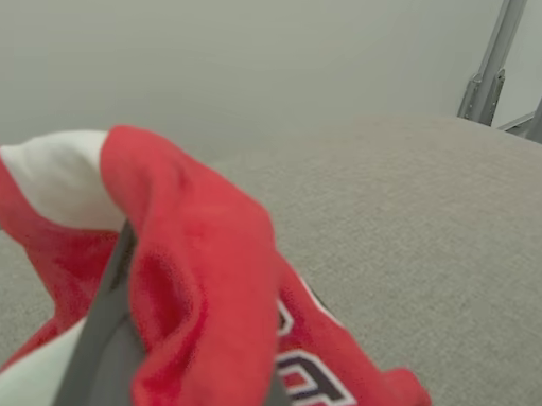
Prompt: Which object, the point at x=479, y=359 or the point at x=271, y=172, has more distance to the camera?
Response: point at x=271, y=172

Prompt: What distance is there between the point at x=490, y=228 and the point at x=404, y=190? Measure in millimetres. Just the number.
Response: 59

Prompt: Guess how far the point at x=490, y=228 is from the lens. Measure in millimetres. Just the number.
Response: 357

